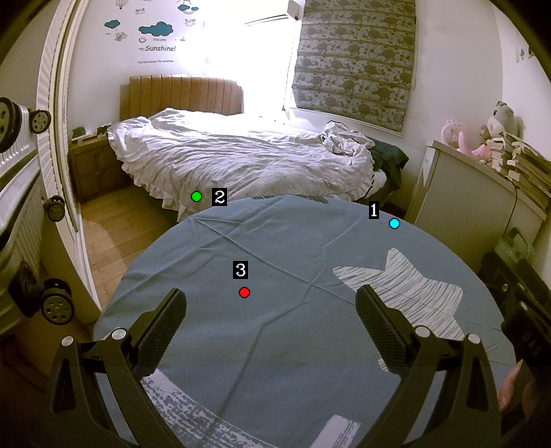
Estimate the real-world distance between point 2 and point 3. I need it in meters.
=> 0.63 meters
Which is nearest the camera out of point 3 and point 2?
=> point 3
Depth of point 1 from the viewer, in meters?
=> 0.38 meters
